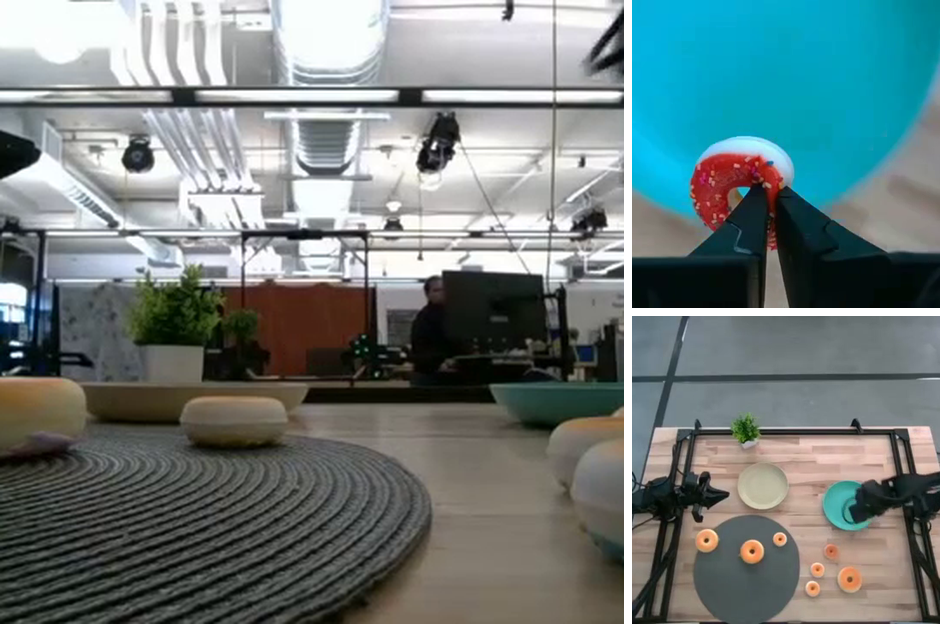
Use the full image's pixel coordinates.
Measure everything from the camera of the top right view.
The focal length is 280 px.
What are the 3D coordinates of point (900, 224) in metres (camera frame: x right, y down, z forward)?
(0.066, 0.041, 0.174)

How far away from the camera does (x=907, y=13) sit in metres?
0.144

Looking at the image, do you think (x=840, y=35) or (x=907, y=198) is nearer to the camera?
(x=840, y=35)

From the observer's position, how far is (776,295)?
19.2 centimetres

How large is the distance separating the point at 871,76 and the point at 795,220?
4.07 inches

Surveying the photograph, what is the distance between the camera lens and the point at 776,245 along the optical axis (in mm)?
99

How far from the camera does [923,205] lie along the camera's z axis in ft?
0.556

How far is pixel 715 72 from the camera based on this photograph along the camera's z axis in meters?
0.154

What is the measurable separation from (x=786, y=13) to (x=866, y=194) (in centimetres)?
10.9

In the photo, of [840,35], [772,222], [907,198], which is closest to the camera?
[772,222]

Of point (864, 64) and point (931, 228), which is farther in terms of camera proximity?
point (931, 228)

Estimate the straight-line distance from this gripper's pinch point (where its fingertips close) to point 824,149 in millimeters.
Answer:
63

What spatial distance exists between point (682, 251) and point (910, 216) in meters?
0.148

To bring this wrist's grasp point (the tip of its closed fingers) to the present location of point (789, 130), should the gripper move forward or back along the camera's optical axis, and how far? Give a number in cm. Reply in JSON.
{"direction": "forward", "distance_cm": 5.1}

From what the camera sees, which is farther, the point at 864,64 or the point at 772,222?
the point at 864,64

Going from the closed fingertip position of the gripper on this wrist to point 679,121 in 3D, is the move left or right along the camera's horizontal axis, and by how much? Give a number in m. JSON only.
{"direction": "left", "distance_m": 0.060}

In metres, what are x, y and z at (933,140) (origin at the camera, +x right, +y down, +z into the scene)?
(0.078, -0.007, 0.159)

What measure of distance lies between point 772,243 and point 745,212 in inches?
1.03

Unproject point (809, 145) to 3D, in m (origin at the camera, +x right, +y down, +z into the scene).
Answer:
(0.013, -0.005, 0.163)

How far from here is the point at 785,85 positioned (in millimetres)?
154

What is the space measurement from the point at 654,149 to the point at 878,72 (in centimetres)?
13.7

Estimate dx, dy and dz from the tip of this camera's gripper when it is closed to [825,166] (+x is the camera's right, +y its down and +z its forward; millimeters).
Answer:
(27, -10, 56)

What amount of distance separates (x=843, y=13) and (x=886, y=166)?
0.278 ft

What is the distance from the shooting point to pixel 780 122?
16.0cm

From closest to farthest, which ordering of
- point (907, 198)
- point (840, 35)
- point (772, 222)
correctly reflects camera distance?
1. point (772, 222)
2. point (840, 35)
3. point (907, 198)

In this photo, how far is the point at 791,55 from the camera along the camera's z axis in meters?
0.150

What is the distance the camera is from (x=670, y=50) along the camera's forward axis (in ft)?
0.494
